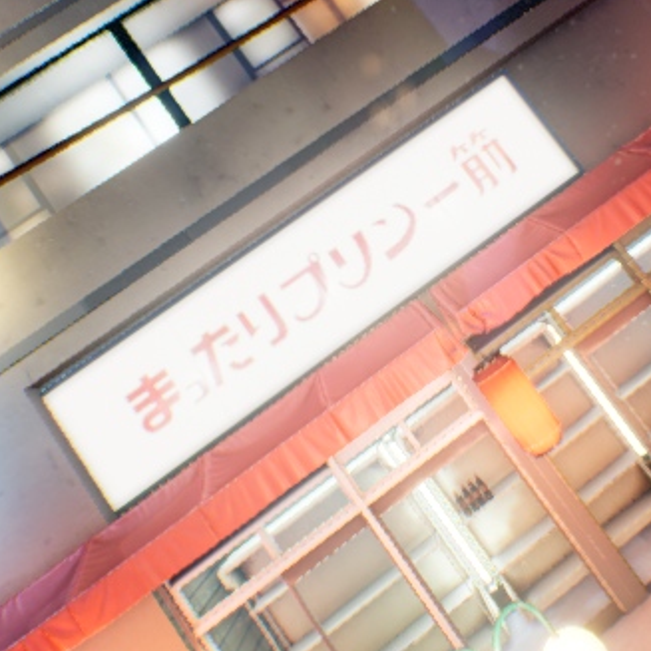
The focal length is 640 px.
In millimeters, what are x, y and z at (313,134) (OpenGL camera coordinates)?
(-111, 2095, -6813)

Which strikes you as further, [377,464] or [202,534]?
[377,464]

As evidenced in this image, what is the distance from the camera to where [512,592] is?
25.7ft

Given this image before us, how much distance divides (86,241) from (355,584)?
5.24 m

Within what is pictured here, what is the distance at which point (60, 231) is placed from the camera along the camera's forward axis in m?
7.13

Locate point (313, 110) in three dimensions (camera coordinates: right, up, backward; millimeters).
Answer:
(-115, 2367, -6819)

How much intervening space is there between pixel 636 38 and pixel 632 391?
430 centimetres

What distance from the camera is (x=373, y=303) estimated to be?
6.94m

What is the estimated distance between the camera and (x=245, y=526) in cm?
701

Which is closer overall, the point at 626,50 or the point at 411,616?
the point at 626,50

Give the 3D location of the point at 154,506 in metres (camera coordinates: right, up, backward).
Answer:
(-1.54, -1.65, -6.64)

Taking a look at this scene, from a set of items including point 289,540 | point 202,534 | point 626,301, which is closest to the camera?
point 202,534

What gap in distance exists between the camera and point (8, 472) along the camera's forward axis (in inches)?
281

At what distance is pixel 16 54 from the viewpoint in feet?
23.7

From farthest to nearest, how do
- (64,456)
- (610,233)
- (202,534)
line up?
1. (64,456)
2. (202,534)
3. (610,233)

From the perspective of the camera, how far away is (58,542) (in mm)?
7059

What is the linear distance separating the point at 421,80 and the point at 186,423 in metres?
4.44

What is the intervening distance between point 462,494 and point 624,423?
2323 millimetres

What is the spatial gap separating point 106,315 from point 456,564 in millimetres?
5197

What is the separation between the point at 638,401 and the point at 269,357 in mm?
4867

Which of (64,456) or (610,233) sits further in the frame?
(64,456)

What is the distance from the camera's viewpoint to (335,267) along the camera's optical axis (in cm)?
699

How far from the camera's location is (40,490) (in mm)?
7094
